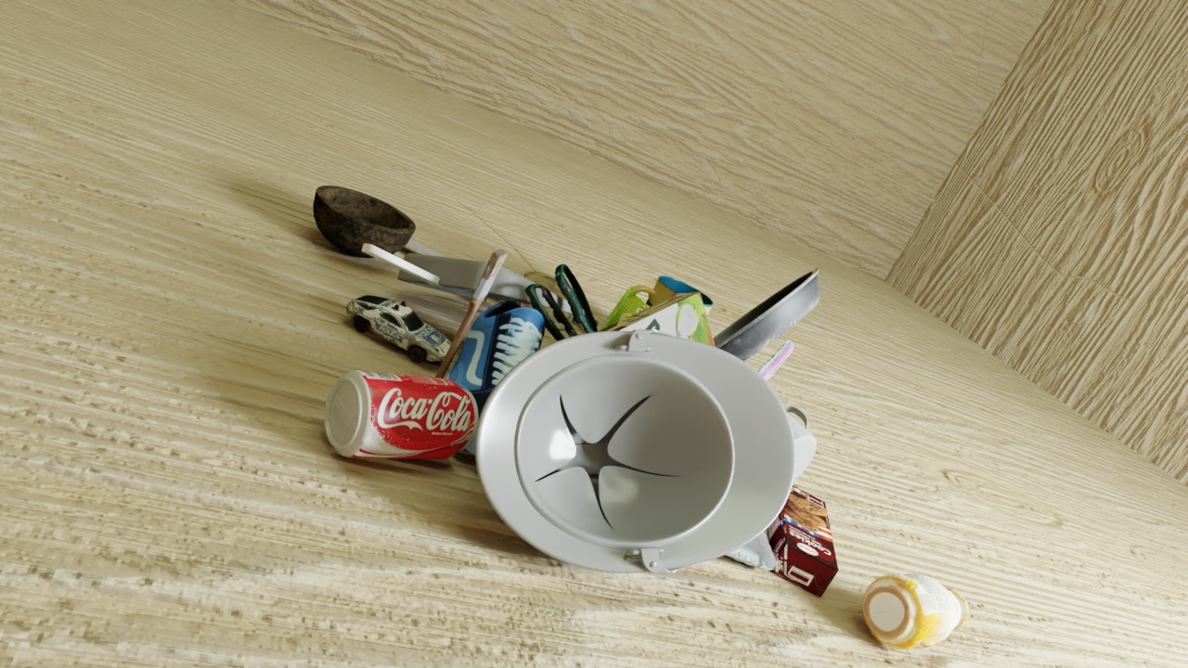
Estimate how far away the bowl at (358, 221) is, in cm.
101.8
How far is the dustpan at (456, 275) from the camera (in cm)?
92.1
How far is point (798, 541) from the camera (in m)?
0.81
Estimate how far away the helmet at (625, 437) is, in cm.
69.0
